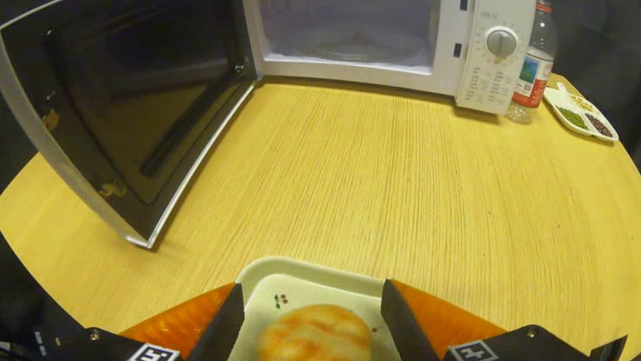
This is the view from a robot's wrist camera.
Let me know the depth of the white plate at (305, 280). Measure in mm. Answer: 210 mm
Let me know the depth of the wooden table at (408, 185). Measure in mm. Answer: 276 mm
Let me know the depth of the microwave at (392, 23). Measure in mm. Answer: 318 mm
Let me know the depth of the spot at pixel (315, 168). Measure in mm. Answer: 306 mm
